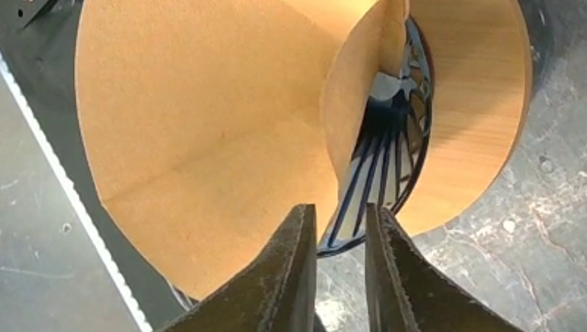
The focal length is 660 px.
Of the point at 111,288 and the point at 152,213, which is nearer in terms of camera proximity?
the point at 152,213

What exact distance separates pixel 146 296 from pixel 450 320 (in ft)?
1.517

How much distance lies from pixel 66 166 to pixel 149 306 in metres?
0.129

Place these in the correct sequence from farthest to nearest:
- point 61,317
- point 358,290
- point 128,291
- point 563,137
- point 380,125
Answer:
point 61,317
point 128,291
point 358,290
point 563,137
point 380,125

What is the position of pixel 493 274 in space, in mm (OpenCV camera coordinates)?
(115, 62, 369)

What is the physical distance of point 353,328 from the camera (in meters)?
0.429

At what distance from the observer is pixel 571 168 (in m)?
0.332

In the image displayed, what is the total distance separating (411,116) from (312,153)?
3.9 cm

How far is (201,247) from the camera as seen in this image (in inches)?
7.91

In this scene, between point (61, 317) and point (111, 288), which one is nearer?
point (111, 288)

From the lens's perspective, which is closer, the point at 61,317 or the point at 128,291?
the point at 128,291

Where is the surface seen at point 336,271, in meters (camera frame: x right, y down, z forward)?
(0.029, 0.068, 0.427)

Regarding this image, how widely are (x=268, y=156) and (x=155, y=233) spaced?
43mm

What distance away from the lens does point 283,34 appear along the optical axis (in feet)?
0.677

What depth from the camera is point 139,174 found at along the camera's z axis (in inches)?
8.07

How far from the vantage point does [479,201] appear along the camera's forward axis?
363 mm

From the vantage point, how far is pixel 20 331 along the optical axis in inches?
24.43

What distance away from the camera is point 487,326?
8.1 centimetres

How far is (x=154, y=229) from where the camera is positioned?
20.2 cm

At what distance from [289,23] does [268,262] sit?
4.40 inches

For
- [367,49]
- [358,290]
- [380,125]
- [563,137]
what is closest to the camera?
[367,49]

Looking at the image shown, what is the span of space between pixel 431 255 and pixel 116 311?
0.921 feet

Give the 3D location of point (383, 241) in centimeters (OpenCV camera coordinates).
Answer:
(1.7, 1.4, 11.8)
